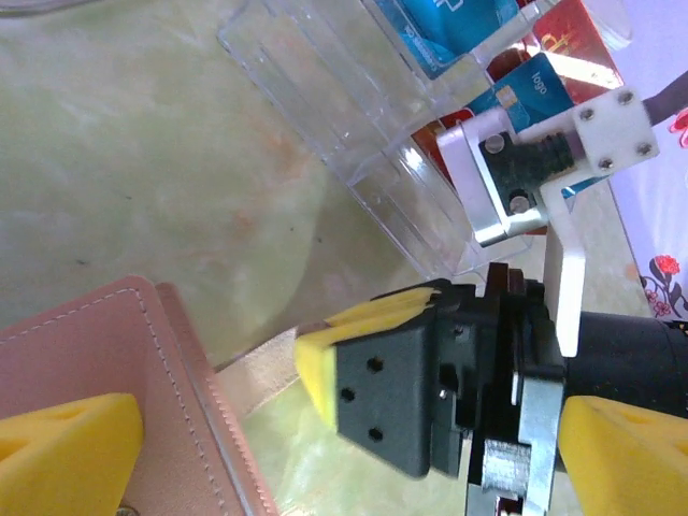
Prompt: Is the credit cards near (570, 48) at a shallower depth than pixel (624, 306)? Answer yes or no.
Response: yes

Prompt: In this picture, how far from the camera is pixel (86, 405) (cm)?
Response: 8.1

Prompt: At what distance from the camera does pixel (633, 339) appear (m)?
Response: 0.135

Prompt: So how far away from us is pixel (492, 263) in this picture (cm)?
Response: 19.4

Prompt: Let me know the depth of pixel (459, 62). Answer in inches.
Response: 9.0

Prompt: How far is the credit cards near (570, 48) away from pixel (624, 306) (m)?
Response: 0.386

